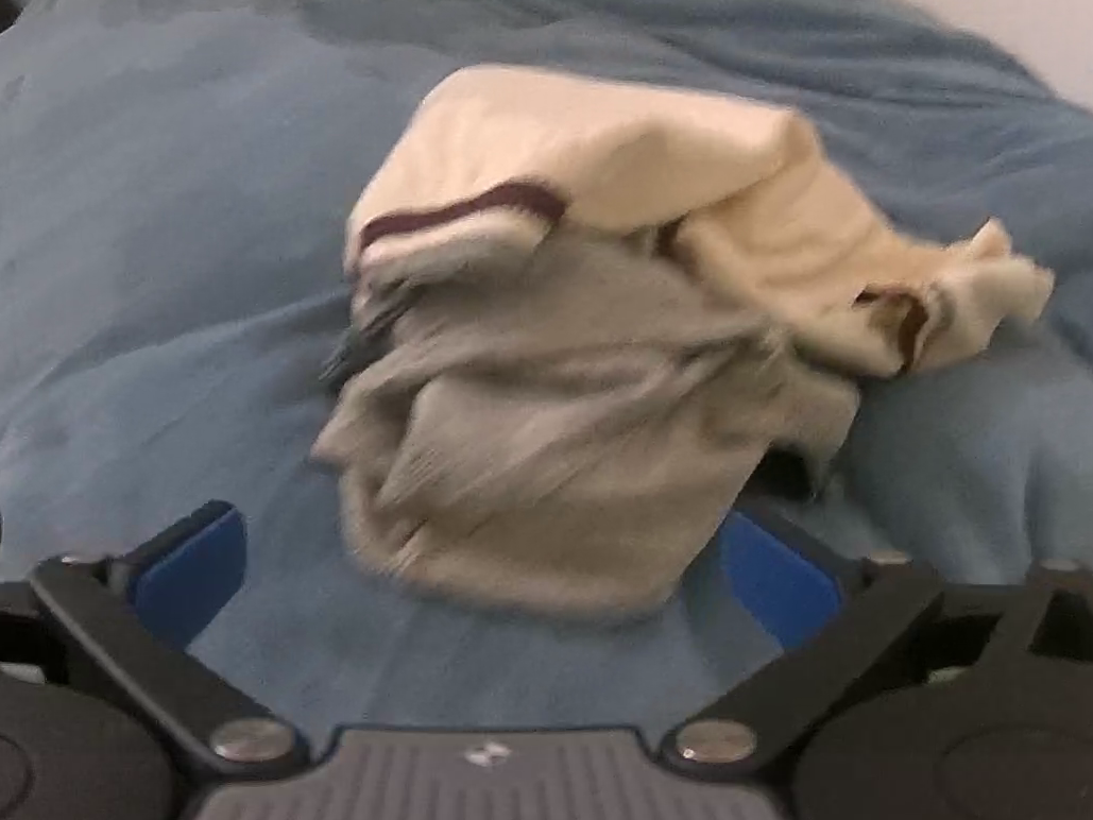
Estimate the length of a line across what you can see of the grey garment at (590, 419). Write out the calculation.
True span ≈ 15.9 cm
Endpoints: (489, 604), (674, 266)
Span in pixels = √((674 - 489)² + (604 - 266)²) = 385 px
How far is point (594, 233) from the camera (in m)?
0.33
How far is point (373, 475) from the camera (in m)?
0.32
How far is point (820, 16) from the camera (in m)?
0.75
